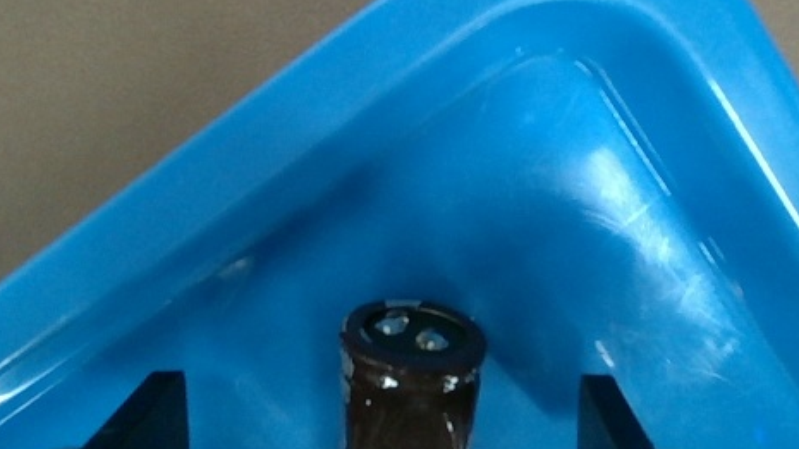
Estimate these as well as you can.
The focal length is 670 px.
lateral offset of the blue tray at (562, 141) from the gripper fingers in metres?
0.039 to the right
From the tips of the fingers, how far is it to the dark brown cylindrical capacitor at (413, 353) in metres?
0.045
